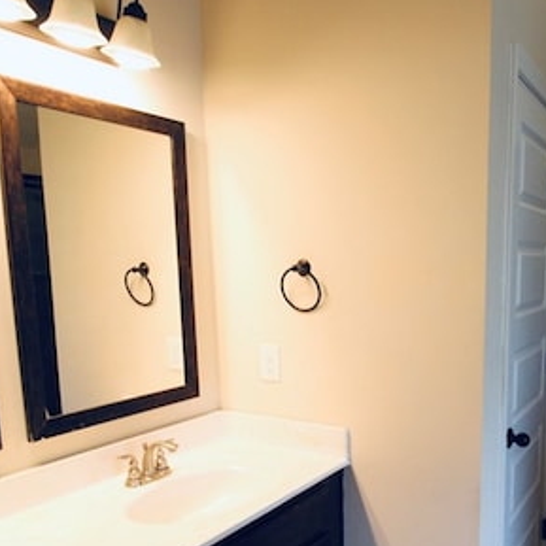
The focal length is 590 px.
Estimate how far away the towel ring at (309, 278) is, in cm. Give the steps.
Edges: (302, 258), (302, 313)
True size ≈ 17.3 cm
Size in the image = 313 − 258 = 55 px
Distance from the camera = focal length × true size ÷ size in the image = 590 × 17.3 ÷ 55 = 185.6 cm
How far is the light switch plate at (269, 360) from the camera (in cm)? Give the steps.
Edges: (269, 343), (269, 382)
True size ≈ 13.0 cm
Size in the image = 382 − 343 = 39 px
Distance from the camera = focal length × true size ÷ size in the image = 590 × 13.0 ÷ 39 = 196.7 cm
